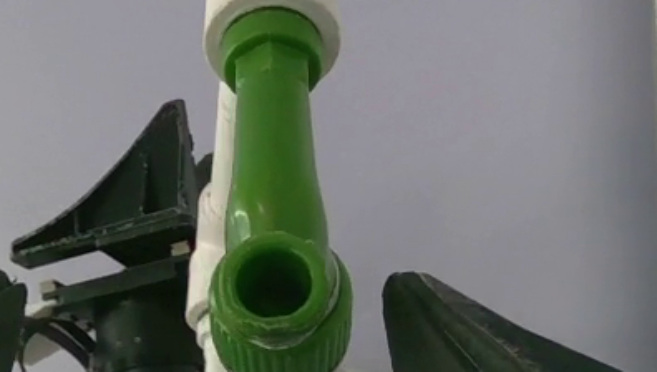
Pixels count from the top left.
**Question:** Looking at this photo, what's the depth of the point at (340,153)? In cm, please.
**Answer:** 71.4 centimetres or so.

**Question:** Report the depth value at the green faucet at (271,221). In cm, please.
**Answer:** The green faucet at (271,221) sits about 14.9 centimetres away.

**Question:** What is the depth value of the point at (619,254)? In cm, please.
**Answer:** Looks like 73.5 centimetres.

